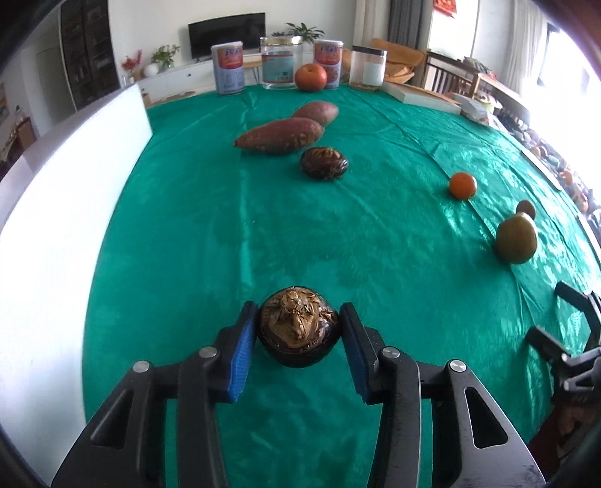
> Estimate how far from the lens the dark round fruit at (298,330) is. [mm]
approximately 89 mm
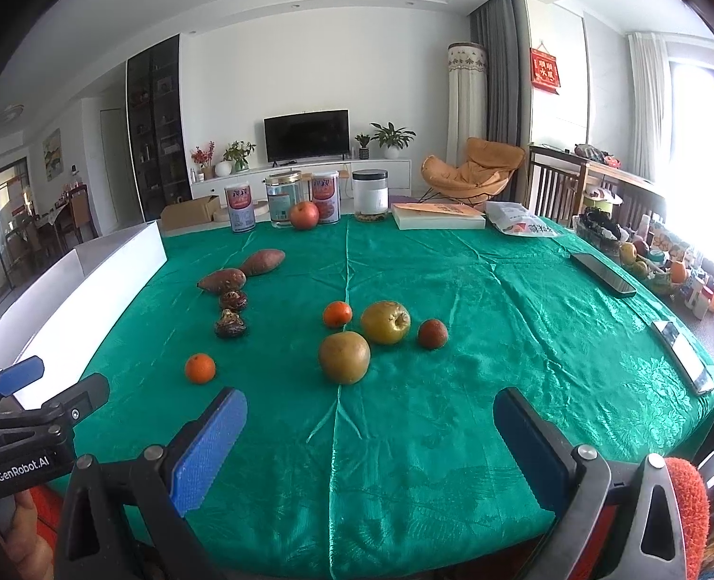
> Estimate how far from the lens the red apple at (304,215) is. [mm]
approximately 614 mm
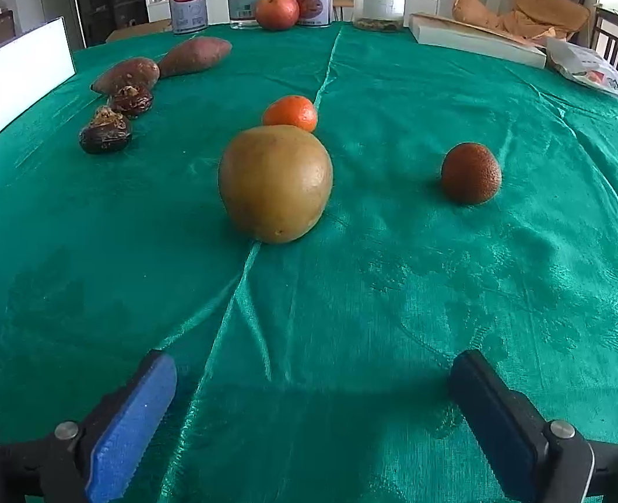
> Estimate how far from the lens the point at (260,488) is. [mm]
approximately 87 mm
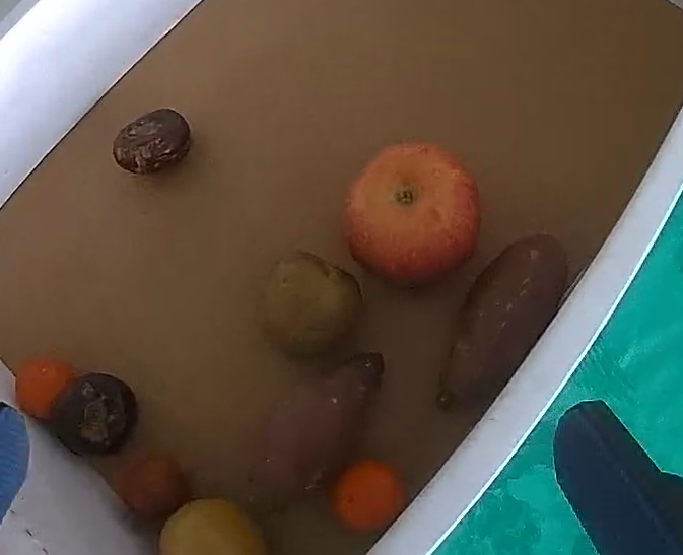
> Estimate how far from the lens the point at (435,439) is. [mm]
approximately 300 mm
